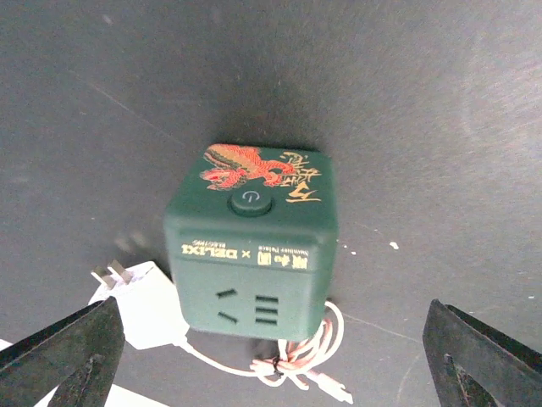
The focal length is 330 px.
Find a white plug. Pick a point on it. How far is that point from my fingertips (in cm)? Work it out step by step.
Where the fingertips would meet: at (273, 321), depth: about 9.6 cm
White plug: at (146, 294), depth: about 18.2 cm
Forward = object depth - fingertip depth = 18.2 - 9.6 = 8.6 cm
Right of the fingertips: about -7.0 cm
Down from the fingertips: about 1.6 cm
Distance = sqrt(forward^2 + right^2 + down^2) = sqrt(8.6^2 + (-7.0)^2 + 1.6^2) = 11.2 cm
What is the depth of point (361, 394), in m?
0.262
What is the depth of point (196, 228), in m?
0.101
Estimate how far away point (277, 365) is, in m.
0.209
